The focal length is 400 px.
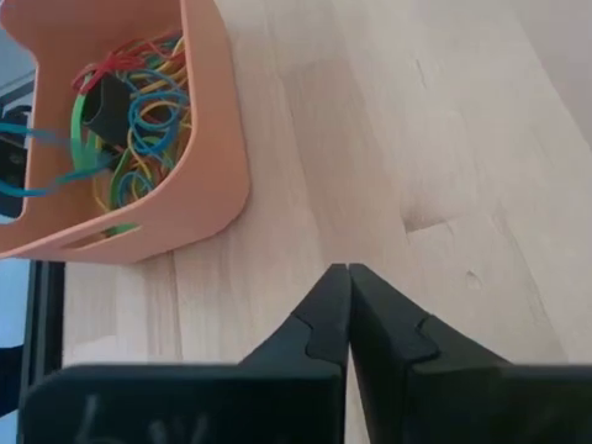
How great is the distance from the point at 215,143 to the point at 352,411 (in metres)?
0.141

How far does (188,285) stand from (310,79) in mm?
150

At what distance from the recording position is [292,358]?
60 millimetres

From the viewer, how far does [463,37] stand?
0.748 feet

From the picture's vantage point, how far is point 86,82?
0.252 meters

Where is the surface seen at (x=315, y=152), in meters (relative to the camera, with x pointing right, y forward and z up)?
(0.011, 0.240, 0.041)

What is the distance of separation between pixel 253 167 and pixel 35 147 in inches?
5.53

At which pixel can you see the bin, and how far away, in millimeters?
(207, 148), 184 millimeters

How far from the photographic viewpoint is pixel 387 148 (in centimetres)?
22.3

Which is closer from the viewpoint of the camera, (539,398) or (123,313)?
(539,398)

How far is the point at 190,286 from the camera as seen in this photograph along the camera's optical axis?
0.795ft

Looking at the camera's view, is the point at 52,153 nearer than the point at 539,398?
No

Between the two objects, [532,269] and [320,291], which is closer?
[320,291]

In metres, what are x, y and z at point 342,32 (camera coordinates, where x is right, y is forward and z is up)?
(0.030, 0.262, 0.124)

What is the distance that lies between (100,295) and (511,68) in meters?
0.282

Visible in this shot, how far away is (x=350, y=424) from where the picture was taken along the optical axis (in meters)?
0.185

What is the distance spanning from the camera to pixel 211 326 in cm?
22.8

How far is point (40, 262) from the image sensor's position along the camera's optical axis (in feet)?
0.975
